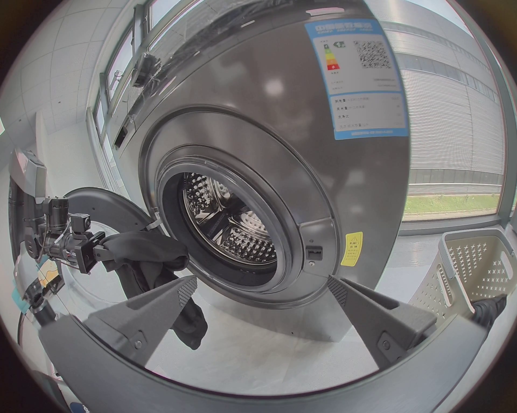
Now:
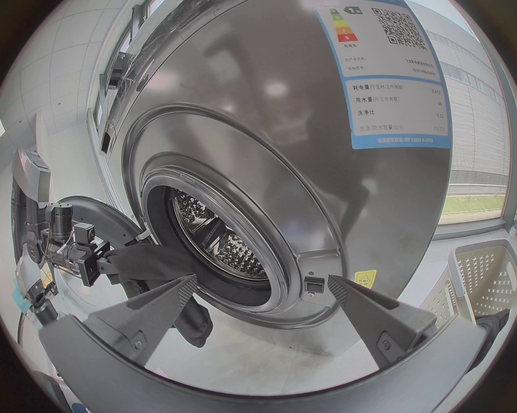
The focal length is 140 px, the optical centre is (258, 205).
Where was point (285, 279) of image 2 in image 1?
[289, 249]
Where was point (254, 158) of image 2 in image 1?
[268, 147]
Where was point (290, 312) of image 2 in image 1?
[293, 289]
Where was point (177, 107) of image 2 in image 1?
[205, 107]
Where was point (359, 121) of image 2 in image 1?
[339, 122]
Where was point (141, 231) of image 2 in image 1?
[152, 220]
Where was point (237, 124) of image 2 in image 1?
[256, 123]
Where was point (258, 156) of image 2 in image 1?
[271, 146]
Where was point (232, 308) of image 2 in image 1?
[238, 292]
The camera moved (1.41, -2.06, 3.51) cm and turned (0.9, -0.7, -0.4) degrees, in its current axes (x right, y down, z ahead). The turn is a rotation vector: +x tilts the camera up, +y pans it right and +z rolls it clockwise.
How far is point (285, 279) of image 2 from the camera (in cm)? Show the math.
Same point in image 1: (289, 249)
Lens distortion: too large to triangulate
Estimated depth ≈ 15.0 cm
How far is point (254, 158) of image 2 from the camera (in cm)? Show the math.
Same point in image 1: (268, 147)
Lens distortion: small
Corrected for the turn = (268, 147) rotated by (-0.9, 0.7, 0.4) degrees = (270, 150)
Disparity in x = 270 − 254 = 16 px
Pixels from centre = 270 − 258 = 12 px
Depth = (focal length × move right − pixels from centre × move ahead) ÷ disparity = (140 × 1.41 − 12 × 3.51) ÷ 16 = (197.4 − 42.12) ÷ 16 = 155.28 ÷ 16 = 9.7 cm
